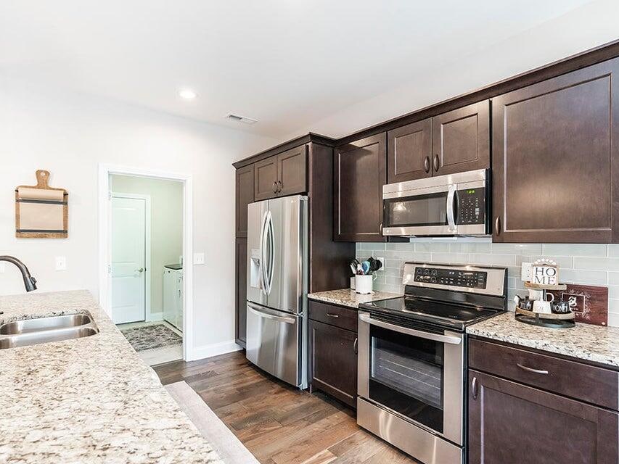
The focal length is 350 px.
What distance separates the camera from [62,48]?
93.2 inches

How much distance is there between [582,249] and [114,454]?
2.40 m

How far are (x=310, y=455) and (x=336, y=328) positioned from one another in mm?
889

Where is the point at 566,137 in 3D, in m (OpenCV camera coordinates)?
(1.34, -0.49, 1.84)

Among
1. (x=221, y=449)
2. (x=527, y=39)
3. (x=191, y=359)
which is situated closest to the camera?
(x=221, y=449)

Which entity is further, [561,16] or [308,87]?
[308,87]

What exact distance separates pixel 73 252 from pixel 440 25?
133 inches

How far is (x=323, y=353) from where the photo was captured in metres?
2.90

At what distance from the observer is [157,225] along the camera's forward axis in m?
5.51

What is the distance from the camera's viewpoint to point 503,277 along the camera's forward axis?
2.31m

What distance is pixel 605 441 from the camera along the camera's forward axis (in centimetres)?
147

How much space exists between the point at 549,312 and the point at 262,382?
2418 mm

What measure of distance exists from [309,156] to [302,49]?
877 mm

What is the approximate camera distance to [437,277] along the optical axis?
8.76 ft

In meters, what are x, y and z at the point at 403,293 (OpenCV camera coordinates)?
(0.78, 0.51, 2.91)

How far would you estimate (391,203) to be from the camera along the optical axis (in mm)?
2669

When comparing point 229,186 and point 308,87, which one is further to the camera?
point 229,186

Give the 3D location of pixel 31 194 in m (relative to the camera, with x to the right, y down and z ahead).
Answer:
(-2.29, -0.31, 2.80)

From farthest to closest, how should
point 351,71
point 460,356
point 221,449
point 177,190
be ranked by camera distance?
1. point 177,190
2. point 351,71
3. point 460,356
4. point 221,449

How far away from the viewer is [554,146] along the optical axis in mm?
1879

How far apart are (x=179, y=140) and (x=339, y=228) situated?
199 cm

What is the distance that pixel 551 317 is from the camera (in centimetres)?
191

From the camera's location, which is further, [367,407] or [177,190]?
[177,190]
